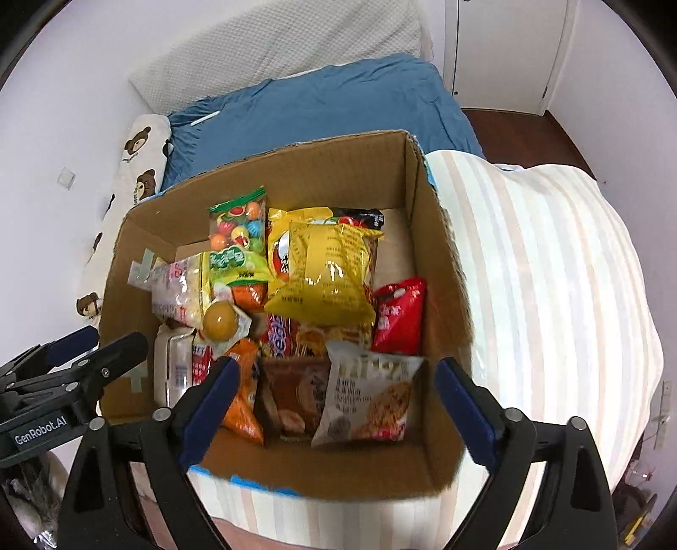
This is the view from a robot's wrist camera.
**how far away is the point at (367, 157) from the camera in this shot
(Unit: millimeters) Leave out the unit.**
196

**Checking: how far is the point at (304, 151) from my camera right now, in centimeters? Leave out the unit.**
19.0

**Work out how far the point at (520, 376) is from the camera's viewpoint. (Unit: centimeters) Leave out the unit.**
16.9

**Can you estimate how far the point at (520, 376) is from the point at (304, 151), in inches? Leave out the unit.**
10.0

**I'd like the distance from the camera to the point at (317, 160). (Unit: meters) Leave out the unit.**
0.199

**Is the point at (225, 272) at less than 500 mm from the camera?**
Yes

